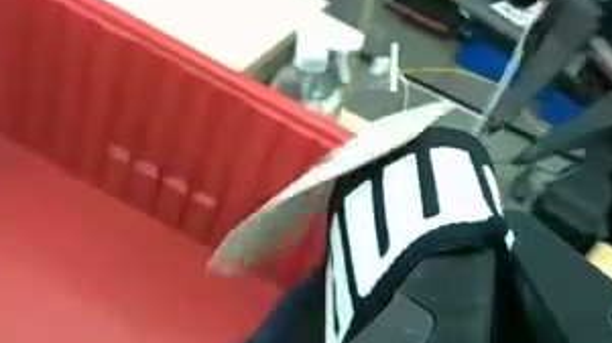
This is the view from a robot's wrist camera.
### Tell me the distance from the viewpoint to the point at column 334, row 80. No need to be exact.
Roughly 67 centimeters.

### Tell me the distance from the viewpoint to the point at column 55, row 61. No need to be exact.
Roughly 64 centimeters.

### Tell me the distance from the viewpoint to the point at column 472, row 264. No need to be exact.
Roughly 8 centimeters.

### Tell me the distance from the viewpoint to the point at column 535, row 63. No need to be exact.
Roughly 34 centimeters.

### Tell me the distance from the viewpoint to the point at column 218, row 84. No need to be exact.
Roughly 58 centimeters.

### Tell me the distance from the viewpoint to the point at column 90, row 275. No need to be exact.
Roughly 63 centimeters.

